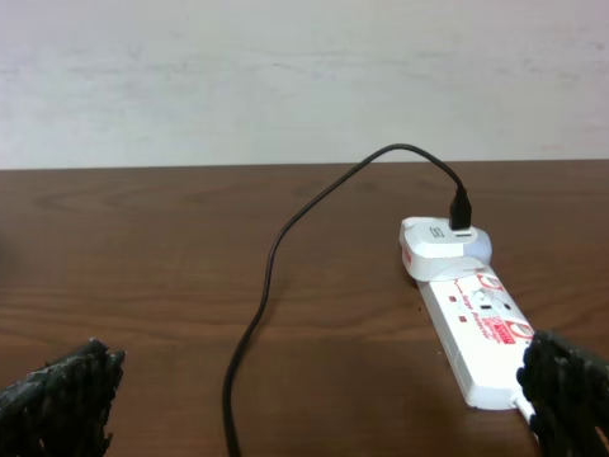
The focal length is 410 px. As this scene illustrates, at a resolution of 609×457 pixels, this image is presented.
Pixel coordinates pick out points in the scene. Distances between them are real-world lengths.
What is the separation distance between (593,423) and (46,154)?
2.318 feet

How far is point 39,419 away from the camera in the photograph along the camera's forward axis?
0.235 feet

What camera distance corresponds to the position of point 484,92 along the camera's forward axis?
57.1 centimetres

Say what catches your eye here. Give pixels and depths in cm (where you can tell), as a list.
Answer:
- cable [245, 338]
- socket [476, 323]: 30.3 cm

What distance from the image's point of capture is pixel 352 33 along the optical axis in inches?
20.84

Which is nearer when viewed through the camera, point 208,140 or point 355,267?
point 355,267

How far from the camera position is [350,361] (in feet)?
1.01

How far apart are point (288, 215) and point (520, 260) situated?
25.6 centimetres

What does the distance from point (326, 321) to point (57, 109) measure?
0.50 m

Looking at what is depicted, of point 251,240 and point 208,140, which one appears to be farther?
point 208,140

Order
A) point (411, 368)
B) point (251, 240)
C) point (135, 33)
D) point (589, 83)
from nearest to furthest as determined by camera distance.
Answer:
point (411, 368), point (251, 240), point (135, 33), point (589, 83)

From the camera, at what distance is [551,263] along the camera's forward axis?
405 millimetres

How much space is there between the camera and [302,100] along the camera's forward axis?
0.57 meters

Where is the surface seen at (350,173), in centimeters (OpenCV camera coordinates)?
(6.3, -7.5, 56.0)

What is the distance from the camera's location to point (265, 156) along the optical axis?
61.8 centimetres

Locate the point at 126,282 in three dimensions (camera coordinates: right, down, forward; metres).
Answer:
(-0.169, 0.051, 0.391)

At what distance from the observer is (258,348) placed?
1.051 ft

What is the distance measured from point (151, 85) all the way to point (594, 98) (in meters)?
0.62
